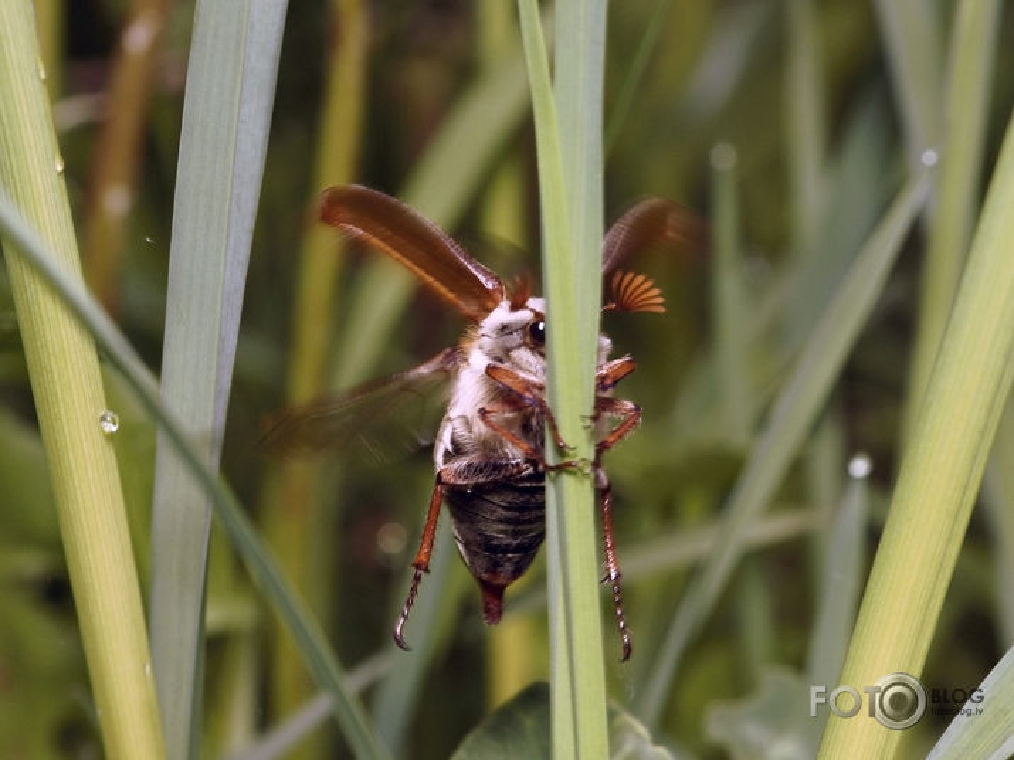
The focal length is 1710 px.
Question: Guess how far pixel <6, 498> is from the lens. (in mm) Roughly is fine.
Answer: 176 mm

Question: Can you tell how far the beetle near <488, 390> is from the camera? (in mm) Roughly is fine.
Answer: 130 mm

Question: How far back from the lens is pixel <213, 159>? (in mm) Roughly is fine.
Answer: 106 mm

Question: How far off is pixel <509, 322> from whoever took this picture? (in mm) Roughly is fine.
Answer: 128 mm

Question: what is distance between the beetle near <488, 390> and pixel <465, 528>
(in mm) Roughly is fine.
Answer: 11 mm

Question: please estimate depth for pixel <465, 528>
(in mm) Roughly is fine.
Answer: 129 mm

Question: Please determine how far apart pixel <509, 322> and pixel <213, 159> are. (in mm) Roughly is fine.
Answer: 30 mm

